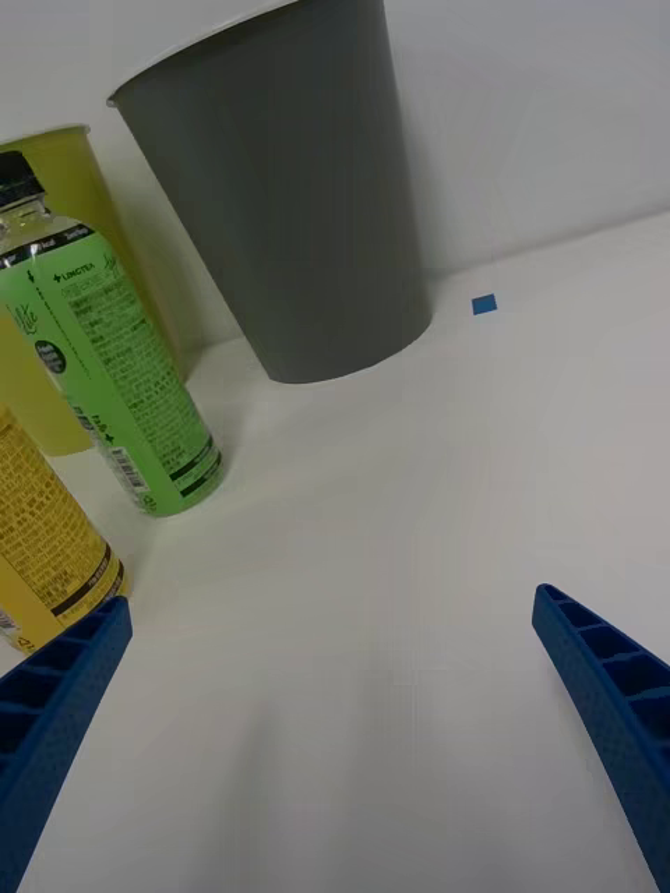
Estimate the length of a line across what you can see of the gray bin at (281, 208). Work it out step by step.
True size ≈ 23.7 cm
Edge pixels: (230, 26), (413, 341)
Apparent size = sqrt((413 - 230)^2 + (341 - 26)^2) = 364 px
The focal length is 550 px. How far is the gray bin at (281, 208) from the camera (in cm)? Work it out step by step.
Depth = focal length * true size / apparent size = 550 * 23.7 / 364 = 35.8 cm
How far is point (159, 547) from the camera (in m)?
0.316
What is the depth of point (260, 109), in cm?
32.5
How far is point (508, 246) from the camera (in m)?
0.536
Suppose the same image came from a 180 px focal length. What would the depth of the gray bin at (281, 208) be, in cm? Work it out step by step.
Depth = focal length * true size / apparent size = 180 * 23.7 / 364 = 11.7 cm
